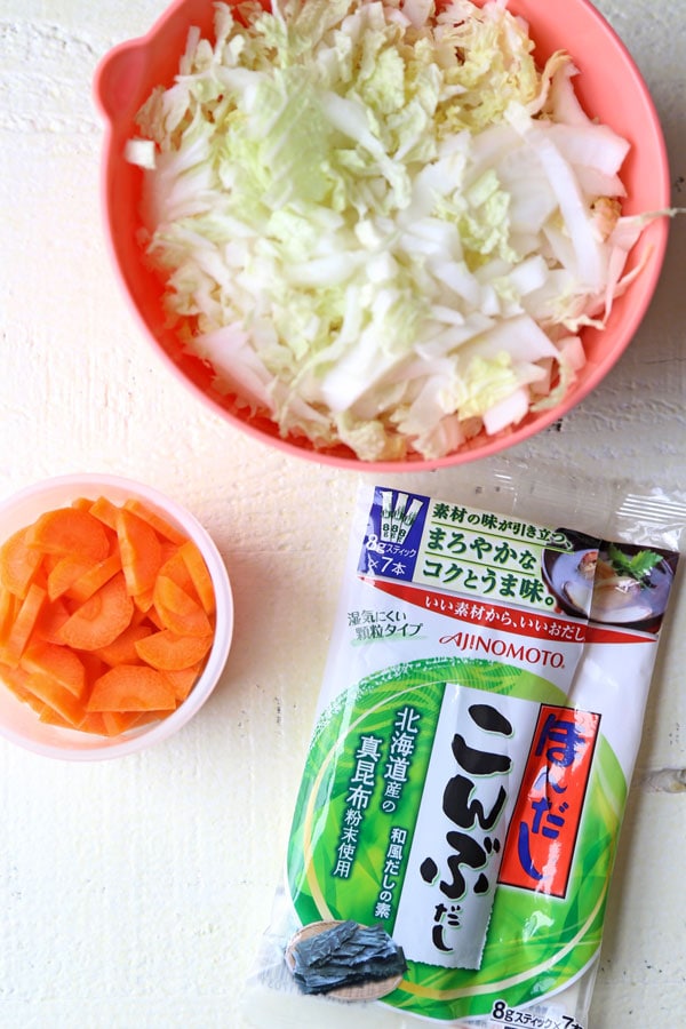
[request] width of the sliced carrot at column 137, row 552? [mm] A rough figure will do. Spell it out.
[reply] fourteen millimetres
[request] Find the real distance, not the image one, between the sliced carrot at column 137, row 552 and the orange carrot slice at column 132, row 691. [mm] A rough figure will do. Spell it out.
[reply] forty-eight millimetres
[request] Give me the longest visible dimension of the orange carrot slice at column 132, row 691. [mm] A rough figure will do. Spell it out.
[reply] twenty-nine millimetres
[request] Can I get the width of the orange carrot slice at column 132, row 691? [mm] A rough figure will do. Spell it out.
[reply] sixteen millimetres
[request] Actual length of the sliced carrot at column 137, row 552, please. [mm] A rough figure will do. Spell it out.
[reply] thirty millimetres
